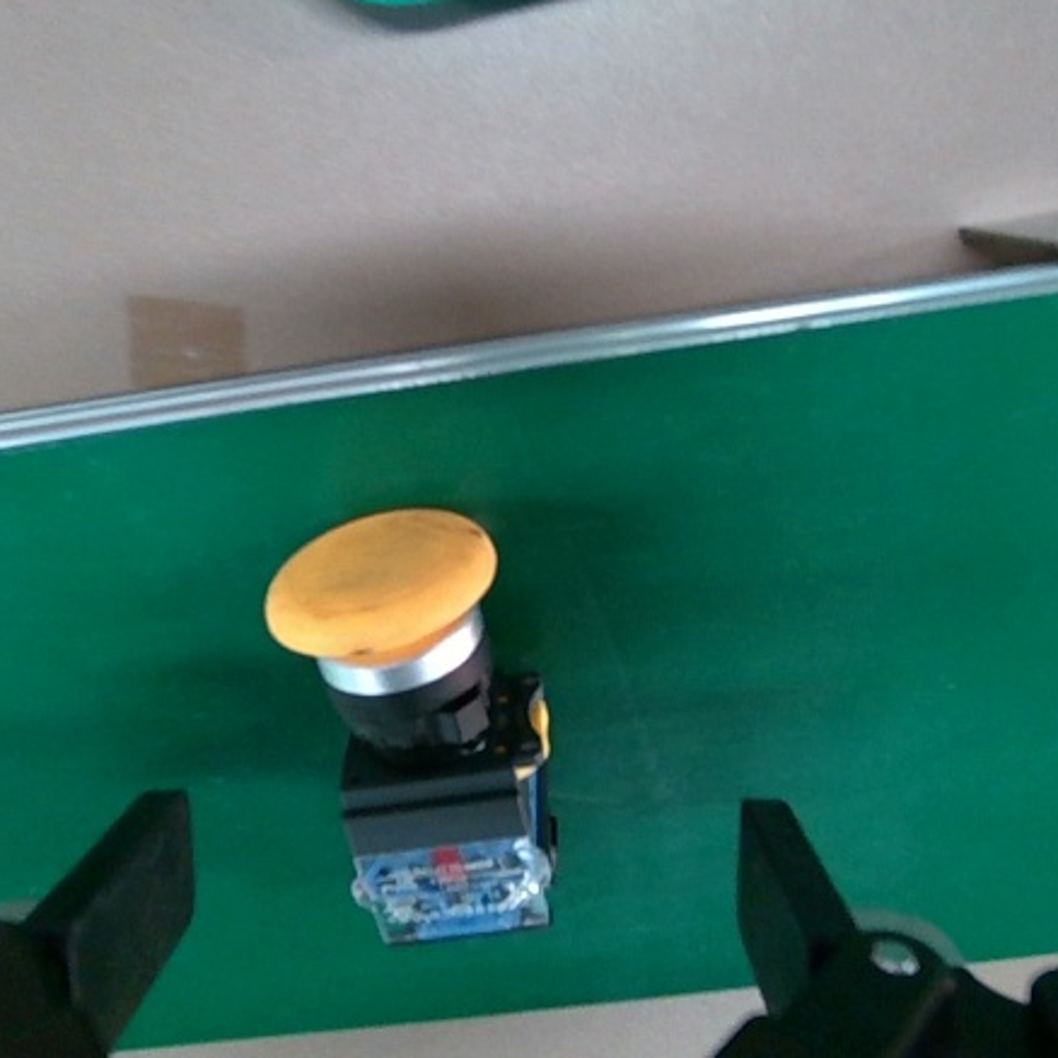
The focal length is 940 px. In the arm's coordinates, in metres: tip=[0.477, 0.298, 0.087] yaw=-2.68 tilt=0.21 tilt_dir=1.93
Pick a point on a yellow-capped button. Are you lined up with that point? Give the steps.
Yellow-capped button: pixel (414, 721)
Where the gripper would land: (473, 822)
Error right in the picture ≈ -0.008 m
Error up in the picture ≈ 0.024 m
Picture right, in the arm's axes = (cos(yaw), sin(yaw)) = (cos(-2.68), sin(-2.68)) = (-0.895, -0.445)
Picture up, in the arm's axes = (-sin(yaw), cos(yaw)) = (0.445, -0.895)
Move = error right × picture right + error up × picture up = -0.008 × (-0.895, -0.445) + 0.024 × (0.445, -0.895) = (0.018, -0.018) m
Goal = tip + move = (0.477, 0.298) + (0.018, -0.018) = (0.495, 0.280) m
Distance to move = √(0.018² + (-0.018)²) = 0.025 m
Lined up (within 0.02 m)? 0.025 ≥ 0.02, so no
